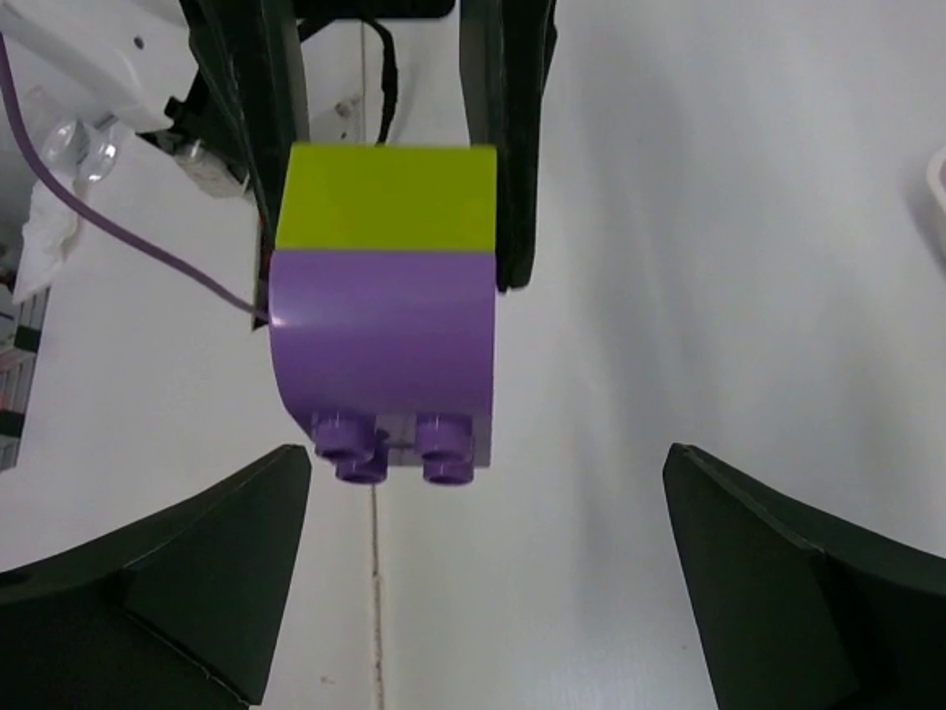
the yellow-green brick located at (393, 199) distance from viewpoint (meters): 0.093
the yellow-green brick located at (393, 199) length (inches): 1.2
